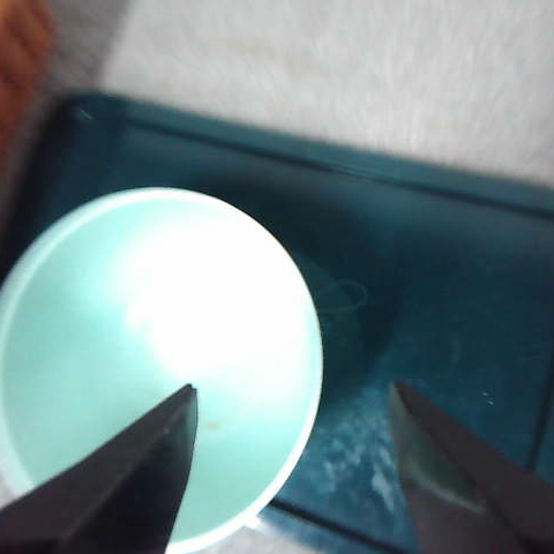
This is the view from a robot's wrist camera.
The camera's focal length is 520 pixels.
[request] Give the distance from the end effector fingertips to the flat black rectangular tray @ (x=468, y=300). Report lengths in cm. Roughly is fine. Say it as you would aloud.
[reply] eleven centimetres
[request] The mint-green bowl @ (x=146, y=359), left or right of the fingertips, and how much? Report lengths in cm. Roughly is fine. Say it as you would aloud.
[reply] seven centimetres left
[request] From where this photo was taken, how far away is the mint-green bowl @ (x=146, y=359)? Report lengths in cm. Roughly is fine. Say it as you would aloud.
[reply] twenty-three centimetres
